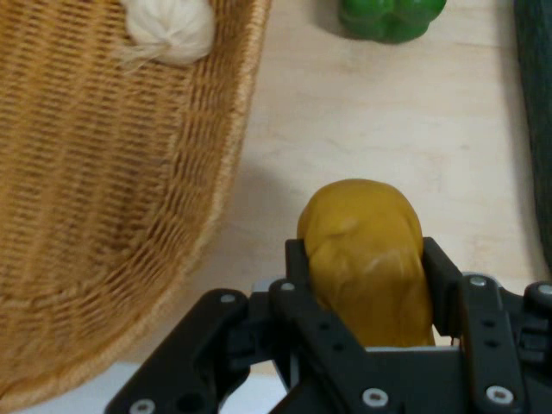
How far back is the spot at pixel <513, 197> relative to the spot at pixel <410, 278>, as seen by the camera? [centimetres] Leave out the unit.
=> 15.5
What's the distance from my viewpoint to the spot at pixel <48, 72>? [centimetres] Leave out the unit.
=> 32.7
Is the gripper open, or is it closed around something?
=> Closed around an object
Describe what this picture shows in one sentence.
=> A black robotic gripper holds a mustard-yellow, vegetable-like object over a light wooden surface, next to a wicker basket with a white garlic-like bulb in it, with a green pepper and a dark green object at the edges.
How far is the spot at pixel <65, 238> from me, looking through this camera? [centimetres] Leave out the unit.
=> 31.1
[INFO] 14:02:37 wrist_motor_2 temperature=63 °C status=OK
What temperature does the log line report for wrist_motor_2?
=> 63 °C
